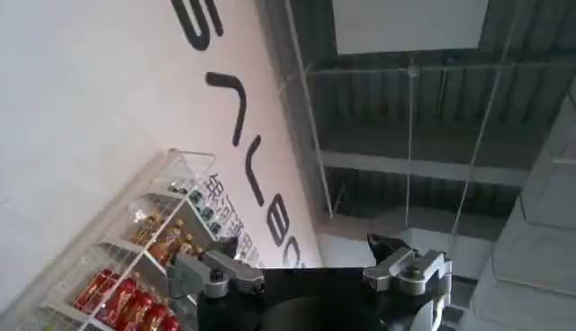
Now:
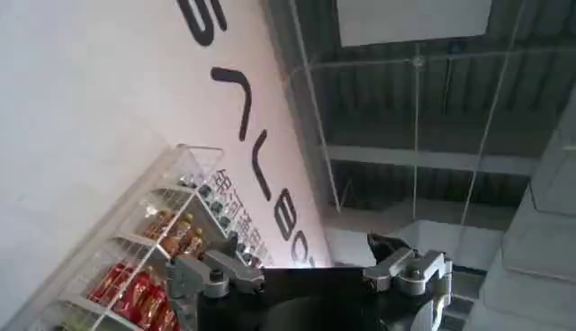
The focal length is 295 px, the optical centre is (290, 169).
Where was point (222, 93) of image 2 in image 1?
[216, 98]
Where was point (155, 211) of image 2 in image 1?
[144, 217]
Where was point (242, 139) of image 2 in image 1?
[235, 145]
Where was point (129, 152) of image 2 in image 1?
[119, 156]
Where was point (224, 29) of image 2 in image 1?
[220, 33]
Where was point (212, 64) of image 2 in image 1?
[207, 69]
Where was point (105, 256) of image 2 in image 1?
[91, 262]
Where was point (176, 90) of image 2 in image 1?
[170, 94]
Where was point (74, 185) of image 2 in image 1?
[61, 189]
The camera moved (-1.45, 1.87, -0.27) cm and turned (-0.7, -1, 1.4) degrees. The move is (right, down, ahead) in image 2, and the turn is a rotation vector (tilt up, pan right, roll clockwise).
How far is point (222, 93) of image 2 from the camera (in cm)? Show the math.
In image 1: (216, 98)
Lens distortion: small
Without the rotation = (216, 98) rotated by (0.7, 1, -1.4) degrees = (219, 96)
Disparity in x = 219 - 222 = -3 px, too small to triangulate
Depth by eye ~ 176.2 cm
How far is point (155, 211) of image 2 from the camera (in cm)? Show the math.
In image 1: (144, 217)
Lens distortion: small
Without the rotation = (144, 217) rotated by (0.7, 1, -1.4) degrees = (152, 216)
Disparity in y = 216 - 211 = 5 px, too small to triangulate
Depth by eye ~ 127.2 cm
